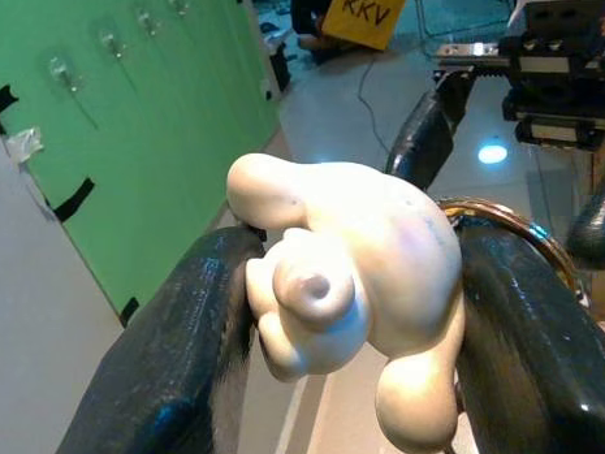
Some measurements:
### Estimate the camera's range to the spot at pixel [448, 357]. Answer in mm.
about 82 millimeters

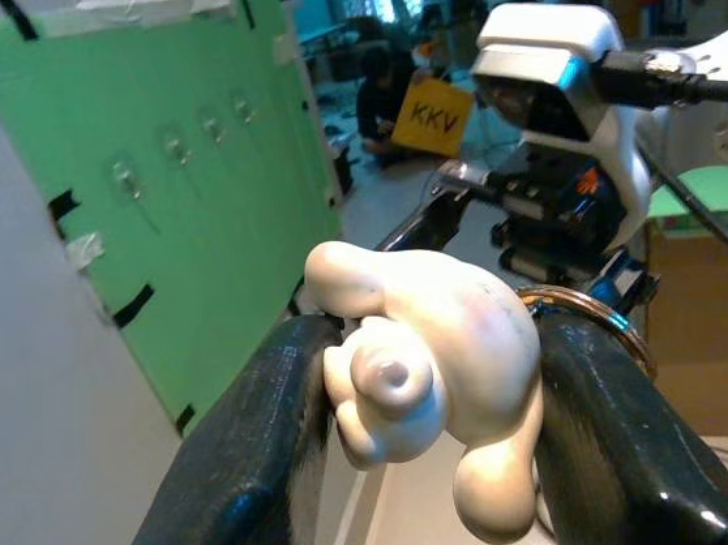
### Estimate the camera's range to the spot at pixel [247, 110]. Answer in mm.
about 810 millimeters

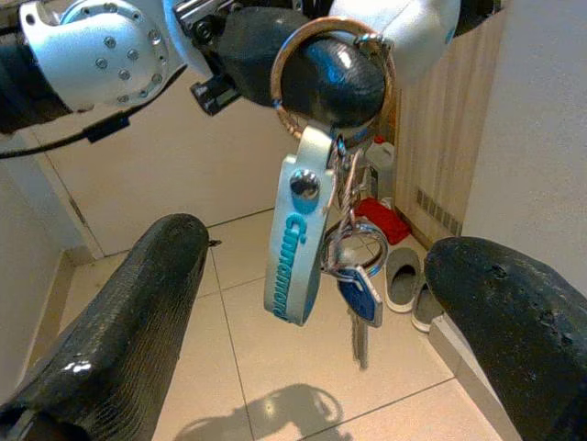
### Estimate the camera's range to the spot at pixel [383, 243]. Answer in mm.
about 120 millimeters

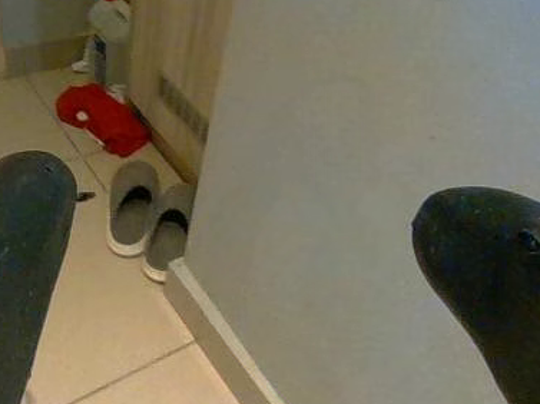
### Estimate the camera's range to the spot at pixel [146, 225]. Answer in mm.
about 1075 millimeters

